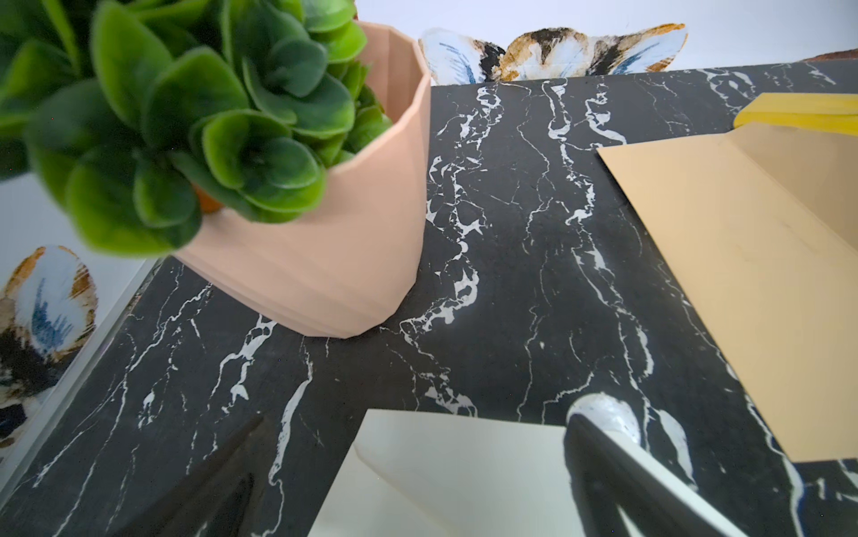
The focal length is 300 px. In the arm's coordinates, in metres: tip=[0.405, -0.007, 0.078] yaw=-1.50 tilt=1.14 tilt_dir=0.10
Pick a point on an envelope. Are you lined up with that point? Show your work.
Envelope: pixel (743, 200)
Going straight down, the gripper lands at: (431, 459)
Error right in the image: about 0.228 m
Error up in the image: about 0.143 m
Image right, in the arm's axes = (cos(yaw), sin(yaw)) = (cos(-1.50), sin(-1.50)) = (0.071, -0.997)
Image up, in the arm's axes = (-sin(yaw), cos(yaw)) = (0.997, 0.071)
Move = error right * image right + error up * image up = 0.228 * (0.071, -0.997) + 0.143 * (0.997, 0.071) = (0.159, -0.217) m
Goal = tip + move = (0.405, -0.007) + (0.159, -0.217) = (0.564, -0.224) m
Distance to move = sqrt(0.159^2 + (-0.217)^2) = 0.269 m
Lined up (within 0.02 m)? 0.269 >= 0.02, so no
